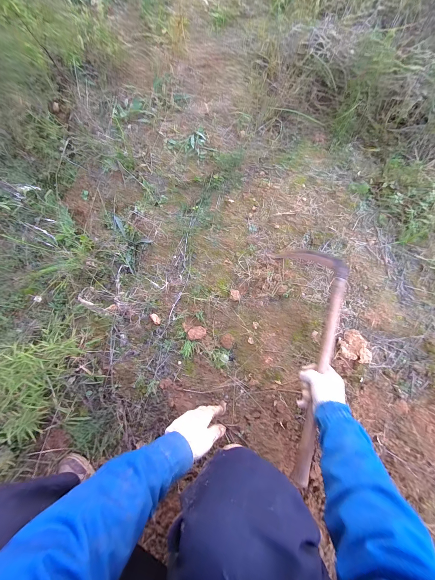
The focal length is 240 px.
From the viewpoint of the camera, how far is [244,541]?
21.3 cm

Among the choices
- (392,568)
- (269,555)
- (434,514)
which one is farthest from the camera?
(434,514)

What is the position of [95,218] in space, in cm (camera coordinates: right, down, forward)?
(-43.2, -25.1, 86.1)

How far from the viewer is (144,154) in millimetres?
881

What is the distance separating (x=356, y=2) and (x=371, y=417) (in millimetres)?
1698

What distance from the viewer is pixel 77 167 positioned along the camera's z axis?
917mm

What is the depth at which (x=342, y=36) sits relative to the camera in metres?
0.792

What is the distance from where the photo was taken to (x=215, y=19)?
44.33 inches

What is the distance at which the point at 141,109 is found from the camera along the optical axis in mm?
935

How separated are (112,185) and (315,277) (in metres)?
0.761

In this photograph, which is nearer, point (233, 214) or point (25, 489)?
point (25, 489)

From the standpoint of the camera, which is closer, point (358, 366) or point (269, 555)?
point (269, 555)

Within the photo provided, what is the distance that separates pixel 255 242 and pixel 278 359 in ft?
1.175

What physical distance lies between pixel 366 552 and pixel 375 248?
27.54 inches

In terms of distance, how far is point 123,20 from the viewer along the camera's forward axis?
1.214m

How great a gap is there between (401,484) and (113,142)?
1.300 m

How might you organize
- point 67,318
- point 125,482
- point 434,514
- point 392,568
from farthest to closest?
1. point 67,318
2. point 434,514
3. point 125,482
4. point 392,568

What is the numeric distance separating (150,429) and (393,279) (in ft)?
2.712

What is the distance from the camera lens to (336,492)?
1.306ft

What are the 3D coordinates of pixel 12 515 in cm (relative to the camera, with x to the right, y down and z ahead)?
(-29.7, 32.7, 35.3)

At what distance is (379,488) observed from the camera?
0.374 meters

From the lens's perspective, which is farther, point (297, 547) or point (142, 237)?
point (142, 237)

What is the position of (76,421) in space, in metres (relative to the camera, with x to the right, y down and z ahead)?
(-0.431, 0.402, 0.747)
